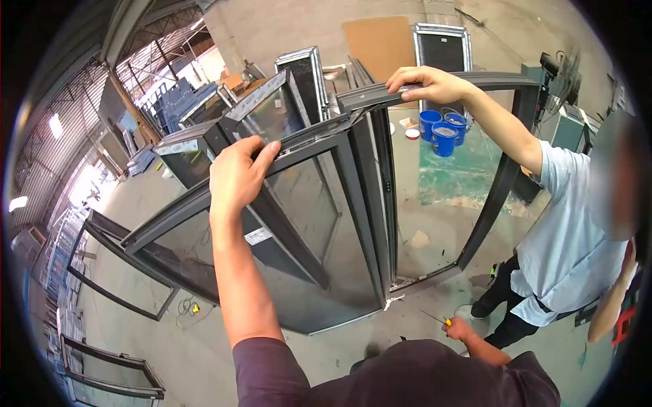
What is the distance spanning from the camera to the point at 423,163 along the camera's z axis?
2011mm

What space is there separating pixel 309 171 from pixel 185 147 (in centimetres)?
81.5

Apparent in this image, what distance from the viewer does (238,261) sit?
29.1cm

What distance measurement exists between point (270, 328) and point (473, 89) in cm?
56.1

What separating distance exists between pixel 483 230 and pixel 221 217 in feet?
3.711

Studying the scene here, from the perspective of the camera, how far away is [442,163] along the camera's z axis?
198.1 cm

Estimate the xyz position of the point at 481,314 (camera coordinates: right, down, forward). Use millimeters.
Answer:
(922, 615, 911)

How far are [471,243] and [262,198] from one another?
1164 millimetres

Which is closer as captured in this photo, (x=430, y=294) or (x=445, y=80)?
(x=445, y=80)

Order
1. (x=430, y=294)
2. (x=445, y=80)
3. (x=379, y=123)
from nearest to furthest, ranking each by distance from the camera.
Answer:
(x=445, y=80)
(x=379, y=123)
(x=430, y=294)

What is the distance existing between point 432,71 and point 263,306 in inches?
19.41

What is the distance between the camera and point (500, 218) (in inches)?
51.78

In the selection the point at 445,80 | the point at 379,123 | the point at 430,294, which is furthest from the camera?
the point at 430,294

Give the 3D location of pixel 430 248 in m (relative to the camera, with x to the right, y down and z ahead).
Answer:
(0.778, 0.274, 1.476)

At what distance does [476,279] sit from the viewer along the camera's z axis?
1.227 metres

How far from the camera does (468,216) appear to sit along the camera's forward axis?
61.37 inches

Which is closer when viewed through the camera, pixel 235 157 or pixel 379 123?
pixel 235 157

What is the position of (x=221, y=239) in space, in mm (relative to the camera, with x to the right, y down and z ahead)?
(-162, 39, 281)

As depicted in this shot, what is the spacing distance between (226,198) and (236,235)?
58mm

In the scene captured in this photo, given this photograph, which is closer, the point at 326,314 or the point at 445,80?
the point at 445,80

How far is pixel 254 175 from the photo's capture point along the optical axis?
0.946ft

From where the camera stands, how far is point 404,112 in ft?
8.086

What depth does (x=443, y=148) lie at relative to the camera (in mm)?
1866
